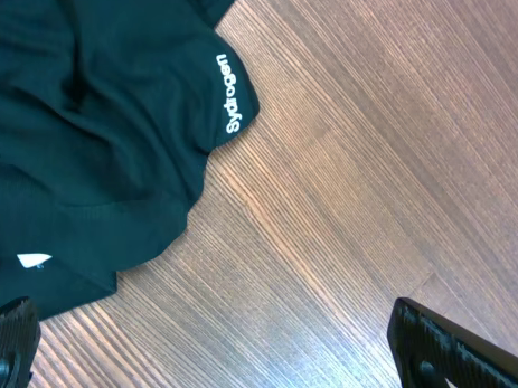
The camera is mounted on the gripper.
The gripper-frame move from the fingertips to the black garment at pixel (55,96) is 8.7 cm left, 3.0 cm up and 12.7 cm forward.
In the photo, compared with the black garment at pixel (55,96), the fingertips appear lower.
